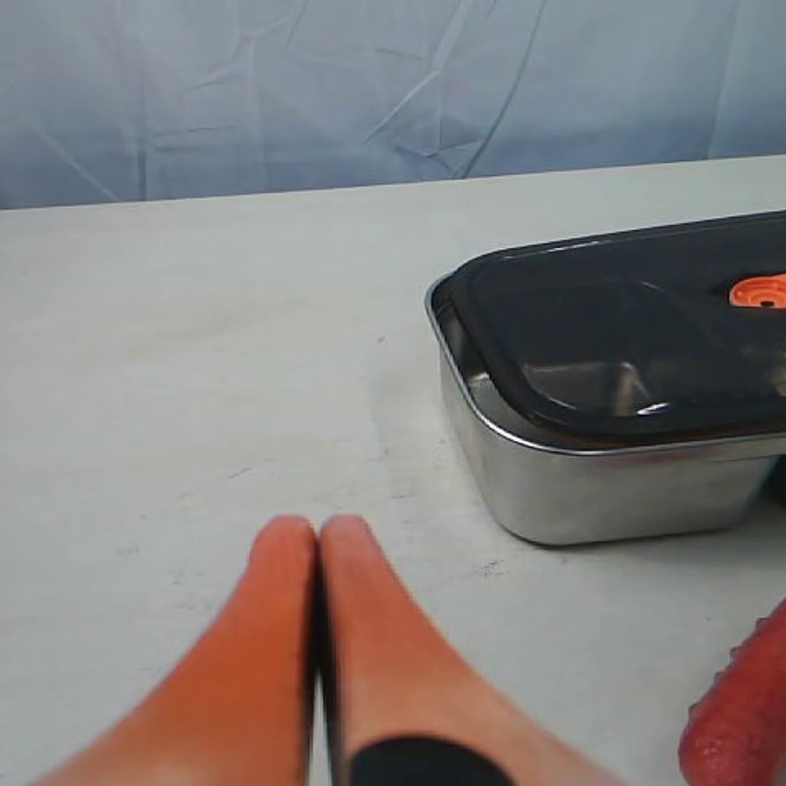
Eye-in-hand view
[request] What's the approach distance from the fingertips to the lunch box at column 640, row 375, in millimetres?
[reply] Around 192 millimetres.
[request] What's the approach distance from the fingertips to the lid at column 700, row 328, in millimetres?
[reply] Around 216 millimetres.
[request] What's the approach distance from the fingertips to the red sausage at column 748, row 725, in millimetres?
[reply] Around 93 millimetres.
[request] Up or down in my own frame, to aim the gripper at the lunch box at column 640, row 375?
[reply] Down.
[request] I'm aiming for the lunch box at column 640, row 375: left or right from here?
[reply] Right.
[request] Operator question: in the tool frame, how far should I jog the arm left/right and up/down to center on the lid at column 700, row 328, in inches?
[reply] Right: 6.2 inches, down: 1.3 inches.
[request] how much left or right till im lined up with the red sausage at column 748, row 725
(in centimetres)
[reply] Right: 13.0 centimetres.
